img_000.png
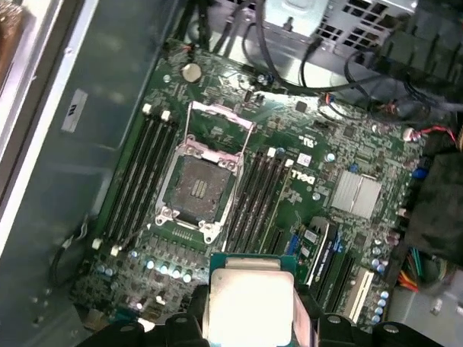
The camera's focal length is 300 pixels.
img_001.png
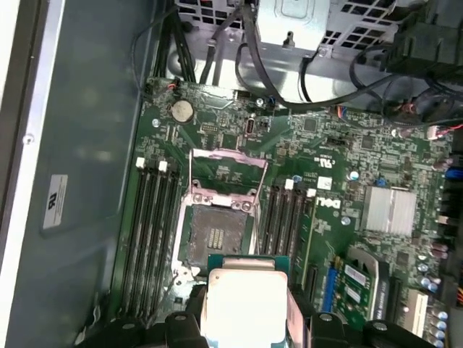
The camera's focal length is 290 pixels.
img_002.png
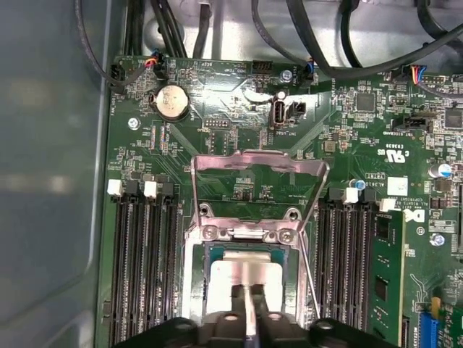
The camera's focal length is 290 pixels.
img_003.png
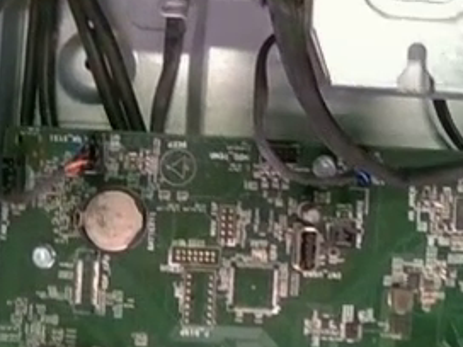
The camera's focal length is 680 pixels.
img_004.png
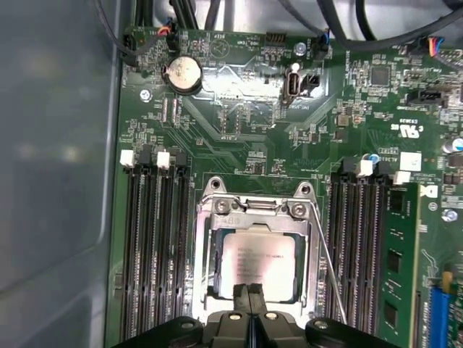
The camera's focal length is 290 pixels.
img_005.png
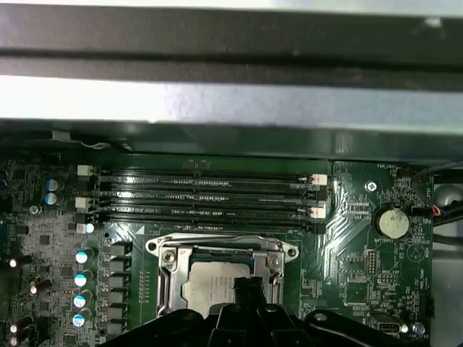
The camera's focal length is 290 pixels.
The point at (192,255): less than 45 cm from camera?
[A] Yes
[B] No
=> [A]
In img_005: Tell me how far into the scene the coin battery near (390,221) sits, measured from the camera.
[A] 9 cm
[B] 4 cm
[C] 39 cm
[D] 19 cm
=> [D]
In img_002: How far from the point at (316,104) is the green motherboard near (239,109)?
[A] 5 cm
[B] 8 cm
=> [A]
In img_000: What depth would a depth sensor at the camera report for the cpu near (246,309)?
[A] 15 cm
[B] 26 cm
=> [A]
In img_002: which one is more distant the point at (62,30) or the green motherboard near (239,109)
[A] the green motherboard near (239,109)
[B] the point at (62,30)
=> [A]
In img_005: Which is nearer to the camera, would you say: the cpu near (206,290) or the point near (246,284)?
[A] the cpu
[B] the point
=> [B]
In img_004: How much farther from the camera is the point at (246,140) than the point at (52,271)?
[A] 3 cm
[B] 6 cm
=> [B]
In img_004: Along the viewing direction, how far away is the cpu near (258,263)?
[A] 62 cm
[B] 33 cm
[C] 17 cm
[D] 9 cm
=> [C]
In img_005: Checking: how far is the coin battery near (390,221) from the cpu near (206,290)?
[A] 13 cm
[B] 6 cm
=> [A]
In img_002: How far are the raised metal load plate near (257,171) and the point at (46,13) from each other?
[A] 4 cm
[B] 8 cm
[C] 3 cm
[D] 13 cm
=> [D]
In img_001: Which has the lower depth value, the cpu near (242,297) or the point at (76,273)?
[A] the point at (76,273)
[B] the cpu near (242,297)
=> [B]
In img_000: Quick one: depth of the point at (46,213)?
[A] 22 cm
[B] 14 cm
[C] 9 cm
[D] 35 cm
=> [A]
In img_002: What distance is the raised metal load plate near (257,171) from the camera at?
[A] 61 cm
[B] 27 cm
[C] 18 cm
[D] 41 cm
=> [C]
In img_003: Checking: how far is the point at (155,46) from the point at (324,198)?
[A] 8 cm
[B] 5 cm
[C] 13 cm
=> [A]
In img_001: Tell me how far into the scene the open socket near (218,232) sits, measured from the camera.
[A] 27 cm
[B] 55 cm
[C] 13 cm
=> [A]
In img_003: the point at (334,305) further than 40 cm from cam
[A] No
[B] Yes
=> [A]
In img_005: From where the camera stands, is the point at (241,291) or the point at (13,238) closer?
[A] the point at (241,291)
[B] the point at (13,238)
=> [A]
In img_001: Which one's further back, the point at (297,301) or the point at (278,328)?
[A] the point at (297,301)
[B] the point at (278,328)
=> [B]
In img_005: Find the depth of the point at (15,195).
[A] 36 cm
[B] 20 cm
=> [B]
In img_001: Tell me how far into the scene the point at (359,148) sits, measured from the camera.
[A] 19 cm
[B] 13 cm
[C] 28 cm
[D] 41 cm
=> [C]
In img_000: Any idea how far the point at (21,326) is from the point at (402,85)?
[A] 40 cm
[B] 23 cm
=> [A]
